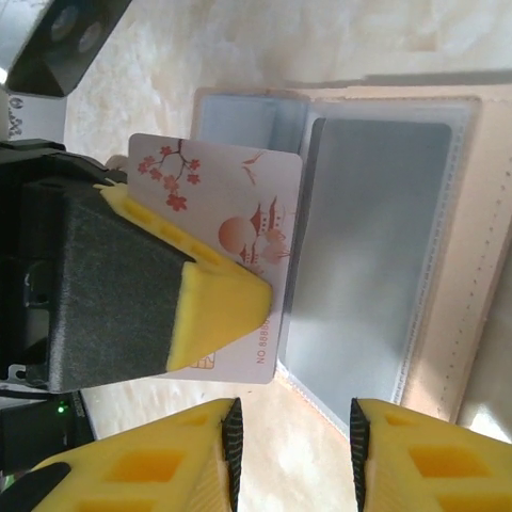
(1) If the image were mirrored left to right before planning, on which side, right or left, would the card holder at (497, 235) appear?
Solution: left
(2) Starting from the centre of the picture, which direction leads toward the card holder at (497, 235), left or right?
Solution: right
